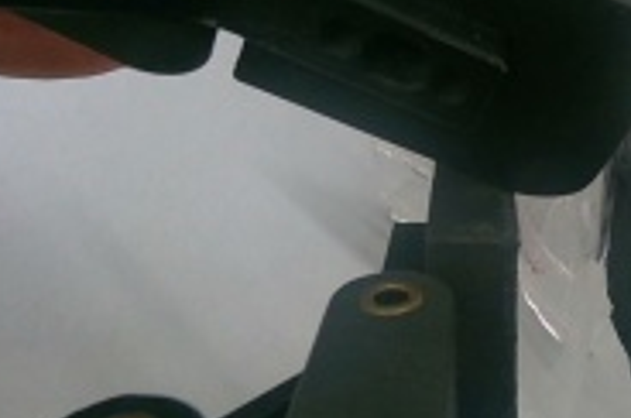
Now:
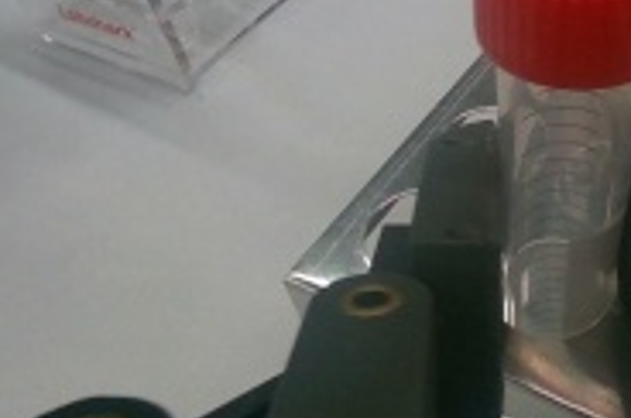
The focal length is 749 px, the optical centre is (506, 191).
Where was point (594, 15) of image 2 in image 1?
moved
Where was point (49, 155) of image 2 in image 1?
hidden
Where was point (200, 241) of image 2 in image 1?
out of view
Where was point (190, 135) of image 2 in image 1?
out of view
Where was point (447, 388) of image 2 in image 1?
on the gripper
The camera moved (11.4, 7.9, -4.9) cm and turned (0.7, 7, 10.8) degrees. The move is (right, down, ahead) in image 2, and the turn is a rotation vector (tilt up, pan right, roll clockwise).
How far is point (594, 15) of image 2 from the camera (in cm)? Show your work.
Same point in image 1: it moved, so can't triangulate
Depth: about 6.0 cm
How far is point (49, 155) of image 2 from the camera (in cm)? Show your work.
Same point in image 1: hidden, so can't triangulate
Depth: about 24.3 cm
